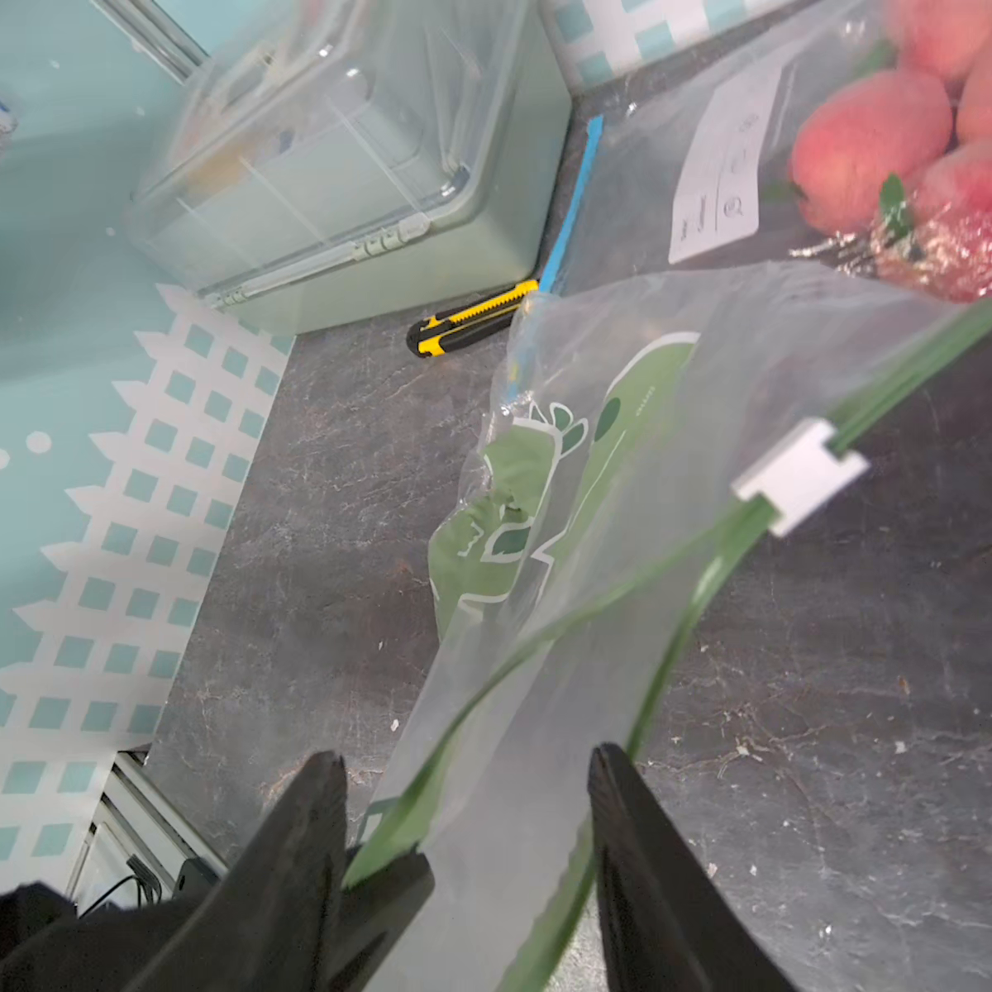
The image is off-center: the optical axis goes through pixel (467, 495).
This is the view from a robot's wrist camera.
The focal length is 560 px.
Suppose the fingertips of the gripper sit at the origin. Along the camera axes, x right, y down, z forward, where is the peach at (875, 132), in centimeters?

(21.2, -21.7, 19.0)

